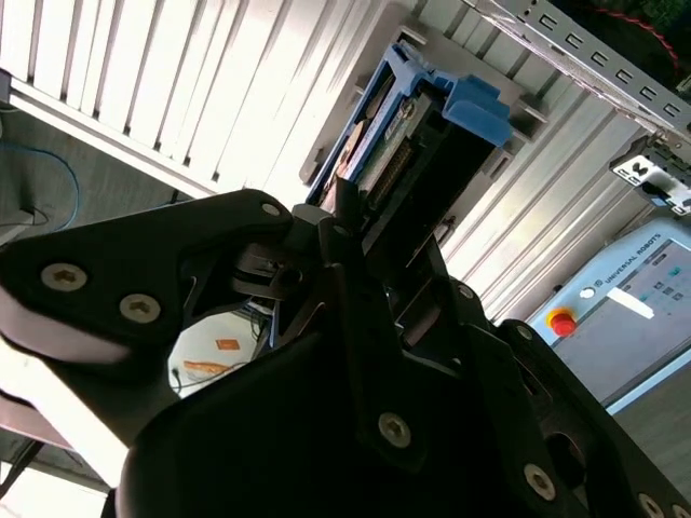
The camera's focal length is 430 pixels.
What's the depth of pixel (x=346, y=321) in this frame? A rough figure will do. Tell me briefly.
Pixel (x=346, y=321) sits about 0.08 m away.
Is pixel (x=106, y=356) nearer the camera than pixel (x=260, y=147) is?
yes
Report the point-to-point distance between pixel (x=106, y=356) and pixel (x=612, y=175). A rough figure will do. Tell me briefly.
About 0.56 m.
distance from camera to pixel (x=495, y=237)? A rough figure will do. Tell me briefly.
Its depth is about 0.55 m.
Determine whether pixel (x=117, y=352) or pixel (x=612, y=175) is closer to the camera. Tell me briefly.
Pixel (x=117, y=352), by the look of it.
